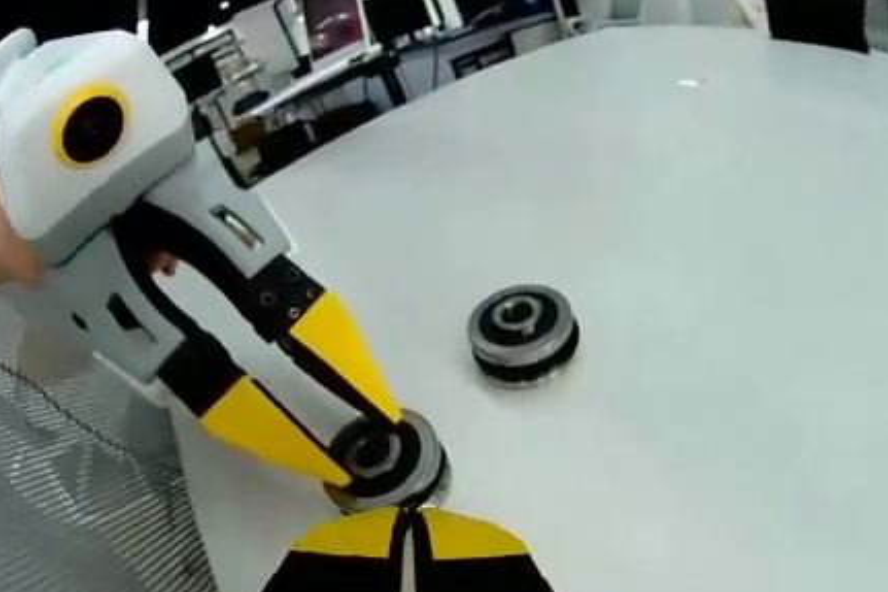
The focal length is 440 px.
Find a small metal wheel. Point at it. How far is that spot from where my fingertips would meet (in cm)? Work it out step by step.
Where the fingertips would meet: at (422, 488), depth ≈ 12.5 cm
Small metal wheel: at (522, 326), depth ≈ 15.7 cm
Forward = object depth - fingertip depth = 15.7 - 12.5 = 3.2 cm
Right of the fingertips ≈ 3.7 cm
Down from the fingertips ≈ -4.8 cm
Straight-line distance = √(forward² + right² + down²) = √(3.2² + 3.7² + (-4.8)²) = 6.9 cm
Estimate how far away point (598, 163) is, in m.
0.290
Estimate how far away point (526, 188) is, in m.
0.294
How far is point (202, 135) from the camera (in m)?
3.291
